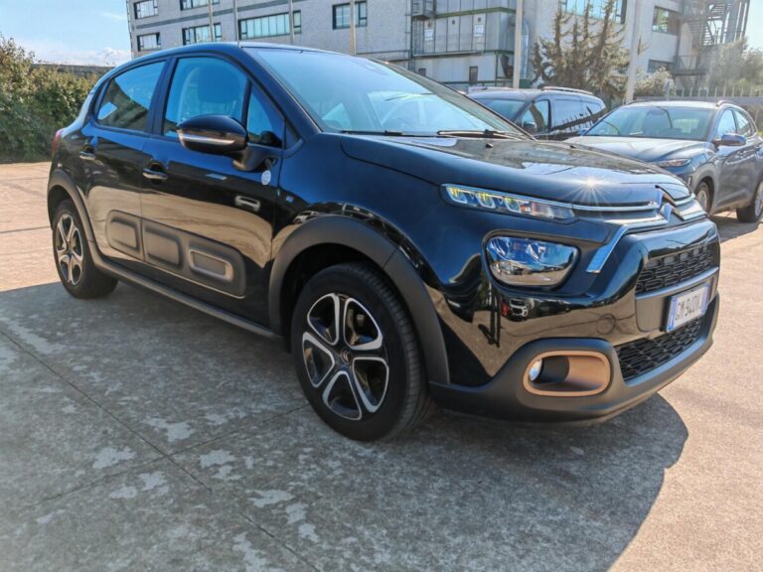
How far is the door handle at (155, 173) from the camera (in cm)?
266.8
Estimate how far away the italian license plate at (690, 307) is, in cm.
198.5
